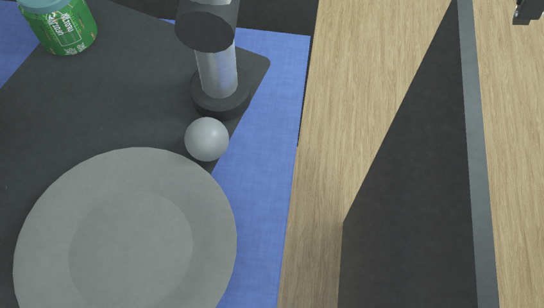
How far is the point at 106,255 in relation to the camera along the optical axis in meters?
0.539

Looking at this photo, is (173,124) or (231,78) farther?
(173,124)

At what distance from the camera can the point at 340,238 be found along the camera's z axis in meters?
1.440

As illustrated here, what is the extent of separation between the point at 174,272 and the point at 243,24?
2.322ft

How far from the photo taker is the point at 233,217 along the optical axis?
54.4 cm

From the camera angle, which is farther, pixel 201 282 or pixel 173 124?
pixel 173 124

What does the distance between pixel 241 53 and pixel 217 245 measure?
299mm

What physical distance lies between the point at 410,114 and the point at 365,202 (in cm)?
36.8

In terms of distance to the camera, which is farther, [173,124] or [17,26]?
[17,26]

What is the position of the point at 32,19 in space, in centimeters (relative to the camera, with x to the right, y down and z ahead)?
(-32.0, -17.9, 60.7)

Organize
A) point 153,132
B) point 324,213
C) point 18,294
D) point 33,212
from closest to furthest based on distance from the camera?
point 18,294
point 33,212
point 153,132
point 324,213

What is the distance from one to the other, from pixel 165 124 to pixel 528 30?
1.762 meters

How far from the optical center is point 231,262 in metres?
0.519

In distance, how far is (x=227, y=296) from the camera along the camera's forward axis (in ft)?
1.721

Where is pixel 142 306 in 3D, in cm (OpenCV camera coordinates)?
(-14.6, 17.2, 51.4)

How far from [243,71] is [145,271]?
0.947ft

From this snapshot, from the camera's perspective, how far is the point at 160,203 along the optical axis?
570mm

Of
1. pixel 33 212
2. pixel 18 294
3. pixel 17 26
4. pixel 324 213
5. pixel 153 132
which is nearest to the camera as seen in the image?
pixel 18 294

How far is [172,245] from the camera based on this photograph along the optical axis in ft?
1.791

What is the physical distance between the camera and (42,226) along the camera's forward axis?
0.541 metres

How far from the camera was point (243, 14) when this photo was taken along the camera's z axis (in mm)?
1050

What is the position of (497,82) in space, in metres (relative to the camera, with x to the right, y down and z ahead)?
(0.855, -0.271, 1.725)

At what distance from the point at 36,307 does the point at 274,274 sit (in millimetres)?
264
